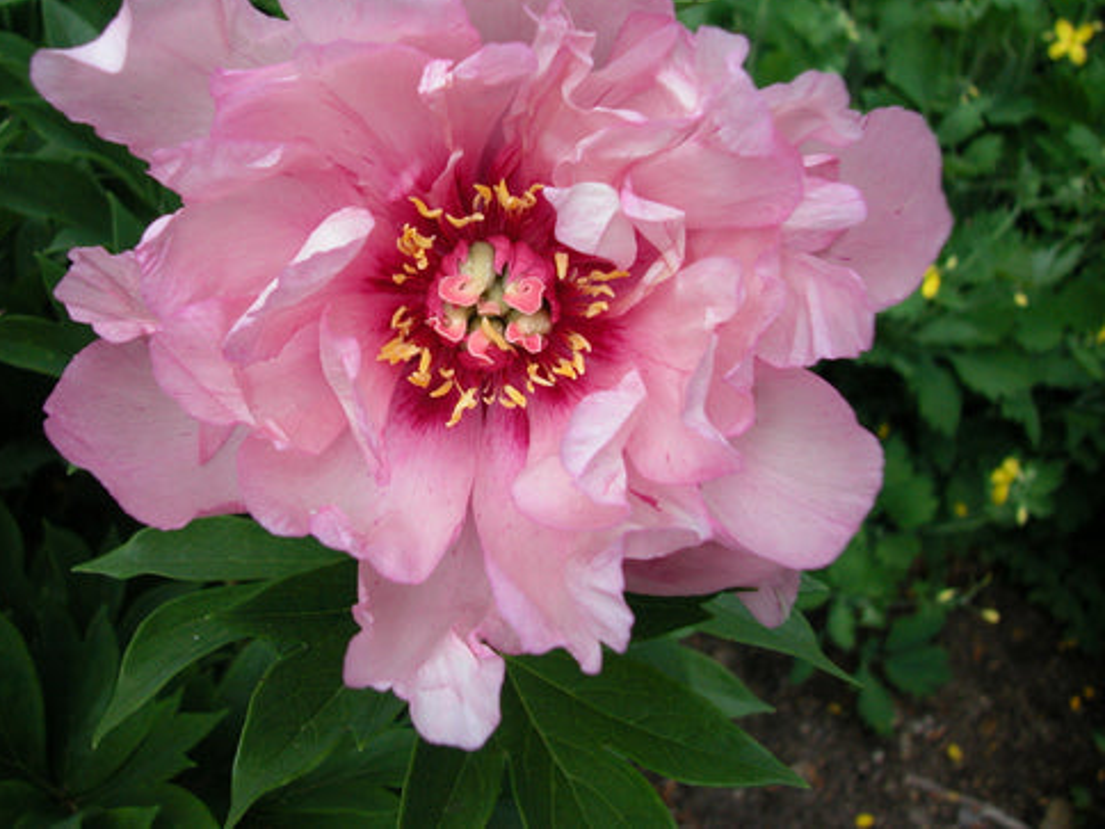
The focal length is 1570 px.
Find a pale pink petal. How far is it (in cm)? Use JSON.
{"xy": [160, 53], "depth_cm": 27.5}
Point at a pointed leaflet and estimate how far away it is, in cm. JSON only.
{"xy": [633, 725], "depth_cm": 30.6}
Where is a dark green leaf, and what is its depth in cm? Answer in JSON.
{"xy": [213, 553], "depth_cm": 30.7}
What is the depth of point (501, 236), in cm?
31.2
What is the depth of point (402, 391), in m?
0.307
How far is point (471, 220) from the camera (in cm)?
30.7
